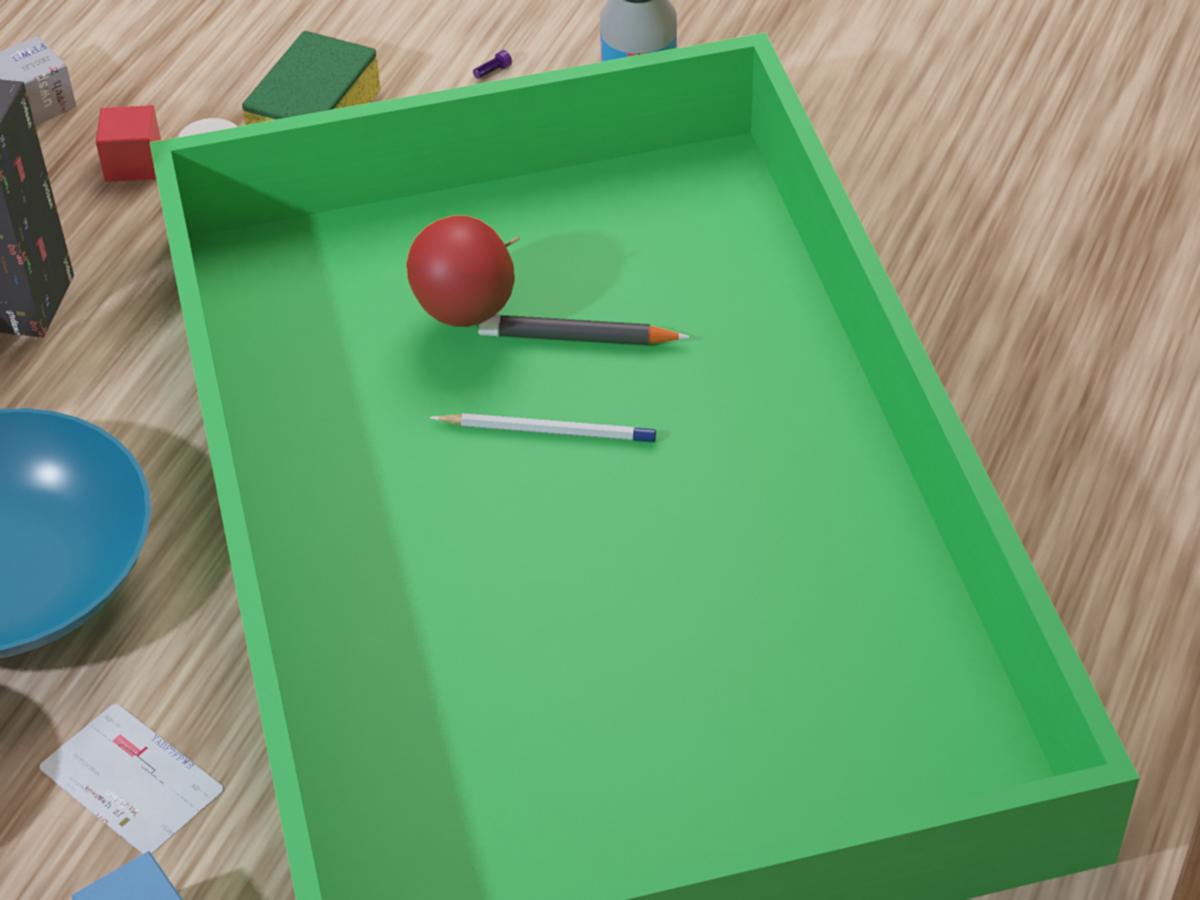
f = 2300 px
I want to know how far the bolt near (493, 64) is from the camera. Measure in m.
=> Estimated at 1.58 metres.
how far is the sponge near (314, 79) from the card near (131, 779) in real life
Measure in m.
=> They're about 0.54 metres apart.
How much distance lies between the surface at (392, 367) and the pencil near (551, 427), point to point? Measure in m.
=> They're about 0.11 metres apart.
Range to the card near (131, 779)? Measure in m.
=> About 1.20 metres from the camera.
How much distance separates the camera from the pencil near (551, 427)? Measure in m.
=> 1.35 metres, roughly.
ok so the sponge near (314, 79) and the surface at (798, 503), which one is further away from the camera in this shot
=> My answer is the sponge near (314, 79).
